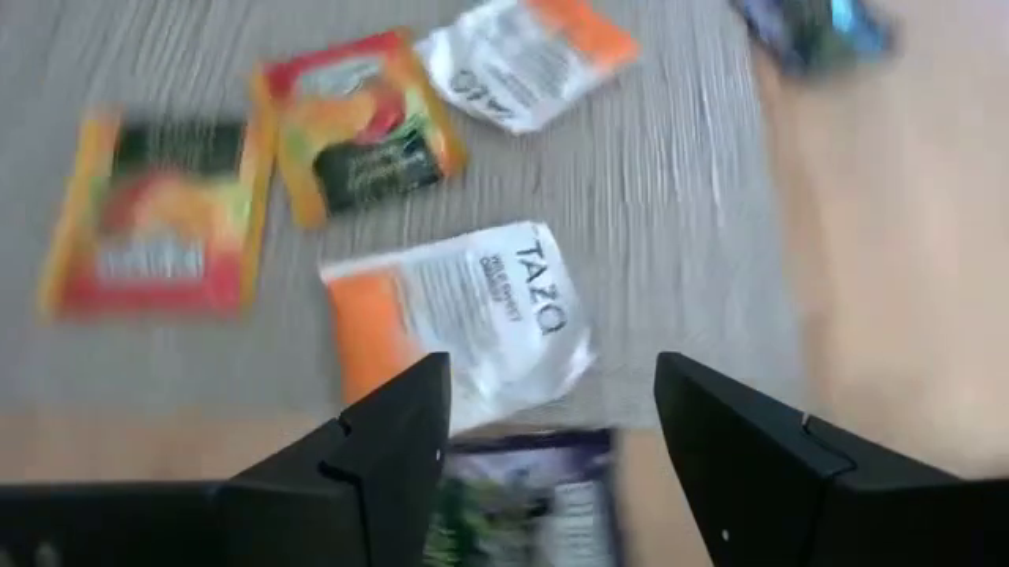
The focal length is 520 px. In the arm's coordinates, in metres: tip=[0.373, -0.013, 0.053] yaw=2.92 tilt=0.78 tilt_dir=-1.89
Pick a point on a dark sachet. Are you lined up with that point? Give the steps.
Dark sachet: at (519, 496)
Going straight down, the gripper lands at: (526, 420)
Offset right in the image ≈ -0.003 m
Offset up in the image ≈ -0.023 m
Image right, in the arm's axes = (cos(yaw), sin(yaw)) = (cos(2.92), sin(2.92)) = (-0.976, 0.220)
Image up, in the arm's axes = (-sin(yaw), cos(yaw)) = (-0.220, -0.976)
Move = offset right × image right + offset up × image up = -0.003 × (-0.976, 0.220) + (-0.023) × (-0.220, -0.976) = (0.008, 0.022) m
New position = tip + move = (0.373, -0.013) + (0.008, 0.022) = (0.381, 0.009) m
Distance to move = √(0.008² + 0.022²) = 0.023 m
Lined up (within 0.02 m)? 0.023 ≥ 0.02, so no
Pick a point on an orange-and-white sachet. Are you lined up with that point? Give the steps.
Orange-and-white sachet: at (457, 323)
Going straight down, the gripper lands at: (526, 420)
Offset right in the image ≈ -0.024 m
Offset up in the image ≈ 0.030 m
Image right, in the arm's axes = (cos(yaw), sin(yaw)) = (cos(2.92), sin(2.92)) = (-0.976, 0.220)
Image up, in the arm's axes = (-sin(yaw), cos(yaw)) = (-0.220, -0.976)
Move = offset right × image right + offset up × image up = -0.024 × (-0.976, 0.220) + 0.030 × (-0.220, -0.976) = (0.017, -0.035) m
New position = tip + move = (0.373, -0.013) + (0.017, -0.035) = (0.390, -0.048) m
Distance to move = √(0.017² + (-0.035)²) = 0.039 m
Lined up (within 0.02 m)? 0.039 ≥ 0.02, so no
